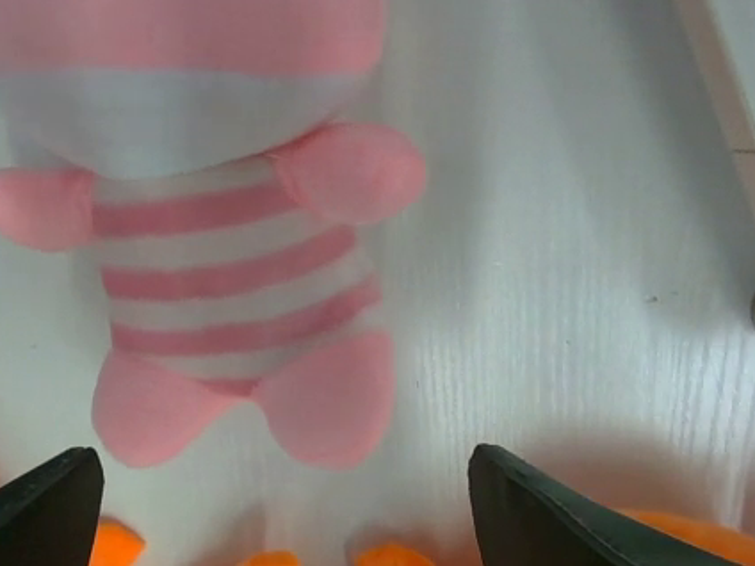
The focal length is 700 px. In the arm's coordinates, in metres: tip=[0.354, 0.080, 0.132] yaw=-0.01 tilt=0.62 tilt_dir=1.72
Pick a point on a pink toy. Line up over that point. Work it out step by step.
Pink toy: pixel (227, 173)
Going straight down, the gripper lands at: (305, 393)
Offset right in the image: about -0.021 m
Offset up in the image: about 0.061 m
Image right, in the arm's axes = (cos(yaw), sin(yaw)) = (cos(-0.01), sin(-0.01)) = (1.000, -0.010)
Image up, in the arm's axes = (-sin(yaw), cos(yaw)) = (0.010, 1.000)
Move = offset right * image right + offset up * image up = -0.021 * (1.000, -0.010) + 0.061 * (0.010, 1.000) = (-0.020, 0.061) m
Goal = tip + move = (0.354, 0.080) + (-0.020, 0.061) = (0.334, 0.141) m
Length of the move = sqrt((-0.020)^2 + 0.061^2) = 0.064 m
Lined up before moving (within 0.02 m)? 0.064 >= 0.02, so no
